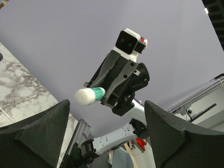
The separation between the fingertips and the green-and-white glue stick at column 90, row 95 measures 0.02m.
